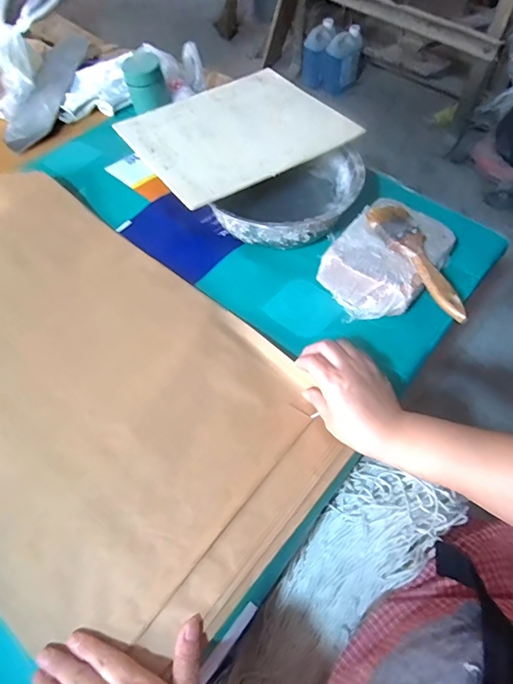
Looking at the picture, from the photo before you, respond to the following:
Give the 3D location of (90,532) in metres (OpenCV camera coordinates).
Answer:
(-0.157, 0.180, 0.401)

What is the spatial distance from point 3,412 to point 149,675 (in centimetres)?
29.6

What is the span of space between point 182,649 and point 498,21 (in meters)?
2.032

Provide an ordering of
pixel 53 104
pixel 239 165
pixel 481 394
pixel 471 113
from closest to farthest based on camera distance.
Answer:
pixel 239 165, pixel 53 104, pixel 481 394, pixel 471 113

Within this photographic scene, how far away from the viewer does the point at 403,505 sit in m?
0.474

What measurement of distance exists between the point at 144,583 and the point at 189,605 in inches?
1.76

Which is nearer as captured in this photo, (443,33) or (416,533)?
(416,533)

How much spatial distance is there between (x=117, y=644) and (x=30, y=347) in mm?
325

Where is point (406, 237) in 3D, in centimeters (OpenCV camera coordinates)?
(17.6, -12.2, 49.9)

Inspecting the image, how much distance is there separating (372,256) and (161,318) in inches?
10.41

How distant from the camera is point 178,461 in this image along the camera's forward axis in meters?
0.435

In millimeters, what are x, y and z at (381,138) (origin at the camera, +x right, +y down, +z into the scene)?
(524, -855, 1781)

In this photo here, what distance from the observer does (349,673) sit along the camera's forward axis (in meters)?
0.364

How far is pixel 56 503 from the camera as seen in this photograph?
16.29 inches

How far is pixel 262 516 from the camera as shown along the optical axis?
1.340ft

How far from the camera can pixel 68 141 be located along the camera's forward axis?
0.743 meters

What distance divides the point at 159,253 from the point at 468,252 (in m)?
0.431

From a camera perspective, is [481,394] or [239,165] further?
[481,394]

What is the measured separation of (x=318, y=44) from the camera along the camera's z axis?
190.3cm

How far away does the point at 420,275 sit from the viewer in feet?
1.585

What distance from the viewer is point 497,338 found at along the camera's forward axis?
4.016 ft

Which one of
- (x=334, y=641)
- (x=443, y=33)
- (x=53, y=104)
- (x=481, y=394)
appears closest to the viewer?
(x=334, y=641)

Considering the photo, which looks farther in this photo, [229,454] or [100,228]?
[100,228]
